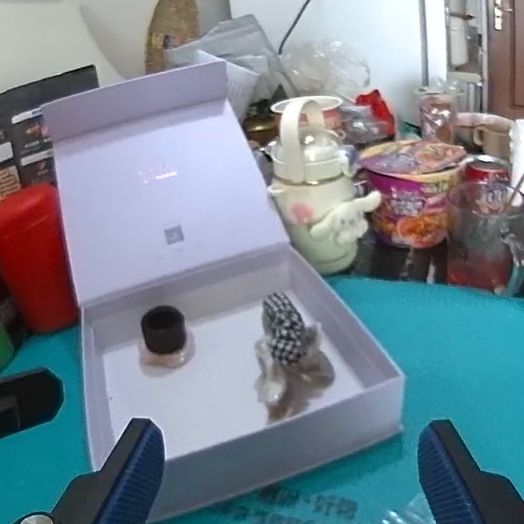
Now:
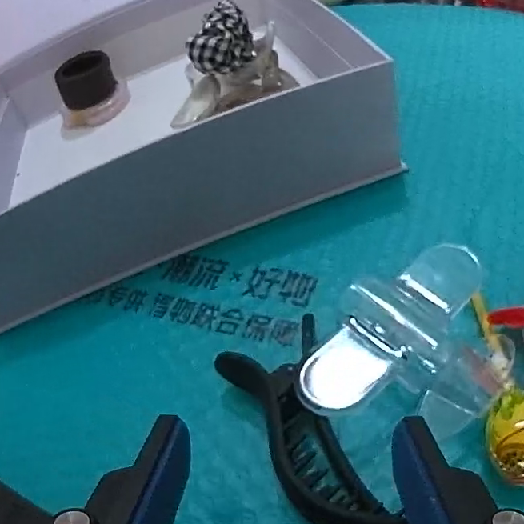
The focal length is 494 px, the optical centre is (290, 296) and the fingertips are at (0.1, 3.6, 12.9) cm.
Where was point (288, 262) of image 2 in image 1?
[338, 492]
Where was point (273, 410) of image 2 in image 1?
out of view
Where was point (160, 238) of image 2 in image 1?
[257, 476]
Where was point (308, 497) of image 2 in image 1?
out of view
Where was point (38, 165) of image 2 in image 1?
[127, 394]
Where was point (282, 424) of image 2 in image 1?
out of view
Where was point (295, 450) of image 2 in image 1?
out of view
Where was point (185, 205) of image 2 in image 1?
[276, 459]
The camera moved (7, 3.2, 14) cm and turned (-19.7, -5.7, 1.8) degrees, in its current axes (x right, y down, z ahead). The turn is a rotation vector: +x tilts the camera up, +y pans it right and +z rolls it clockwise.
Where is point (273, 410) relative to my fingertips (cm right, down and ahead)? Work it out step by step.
Match in image 1: out of view, so can't triangulate
Depth by eye ≈ 14.7 cm
Right of the camera = (x - centre x) · depth / focal length = (273 - 290) · 14.7 / 494 = -0.5 cm
Down from the camera = (y - centre y) · depth / focal length = (410 - 296) · 14.7 / 494 = 3.4 cm
From the fingertips = (right, down, depth) - fingertips = (-0.5, 3.4, 14.7) - (0.1, 3.6, 12.9) = (-0.6, -0.2, 1.8) cm
Between the fingers? no
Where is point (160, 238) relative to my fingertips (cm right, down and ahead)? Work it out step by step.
Match in image 1: (257, 476)
Lens distortion: small
With the camera's turn undone = (257, 476) rotated by (19.7, 5.7, -1.8) degrees = (310, 299)
Disparity in x = 310 - 160 = 150 px
Pixels from centre = 310 - 290 = 20 px
Depth = (focal length · move right - pixels from centre · move ahead) / disparity = (494 · 7 - 20 · 14) / 150 = (3458 - 280) / 150 = 3178 / 150 = 21.2 cm
Right of the camera ≈ -5.8 cm
Down from the camera ≈ -2.6 cm
From the fingertips = (right, down, depth) - fingertips = (-5.8, -2.6, 21.2) - (0.1, 3.6, 12.9) = (-5.9, -6.2, 8.3) cm
Between the fingers? no
